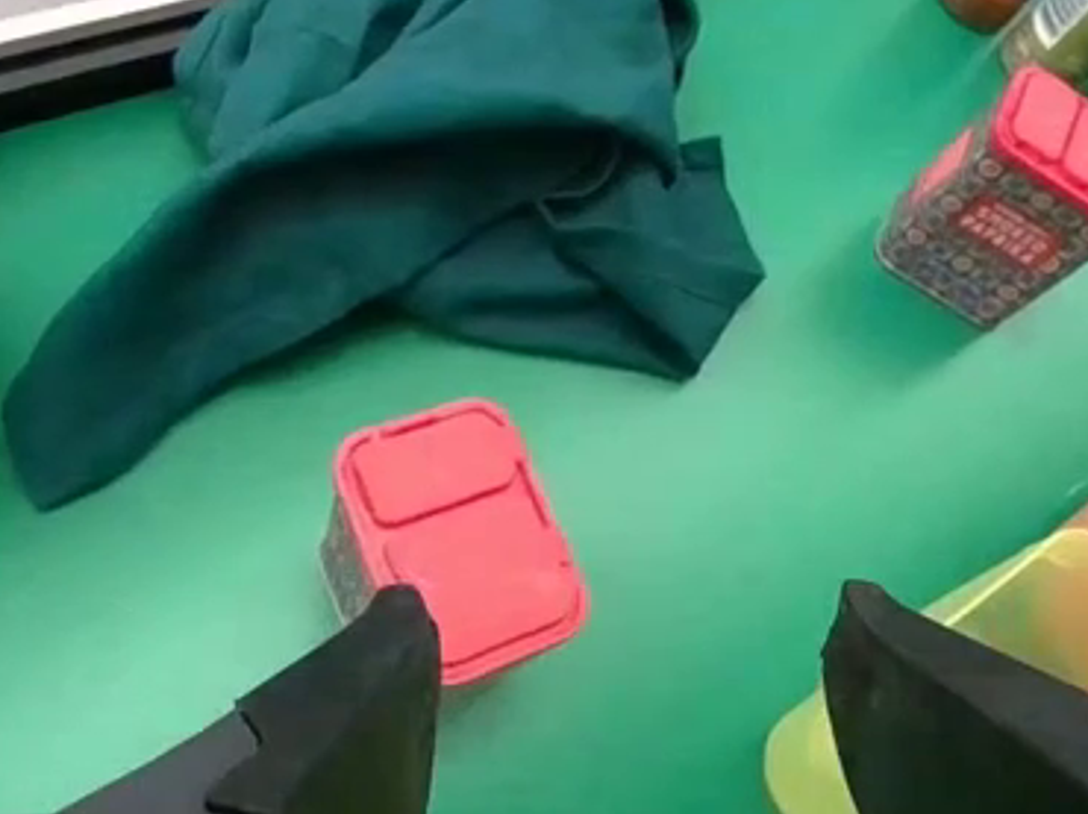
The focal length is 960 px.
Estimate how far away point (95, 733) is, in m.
0.28
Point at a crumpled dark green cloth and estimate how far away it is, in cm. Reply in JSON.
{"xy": [445, 168], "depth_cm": 31.2}
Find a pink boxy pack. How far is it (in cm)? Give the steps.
Position in the image: (451, 539)
Endpoints: (391, 421), (493, 675)
Size in pixels = √((493 − 391)² + (675 − 421)²) = 274 px
Real size ≈ 6.9 cm
Distance = focal length × real size ÷ size in pixels = 960 × 6.9 ÷ 274 = 24.2 cm
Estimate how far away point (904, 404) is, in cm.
39.4
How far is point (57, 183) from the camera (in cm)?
32.7
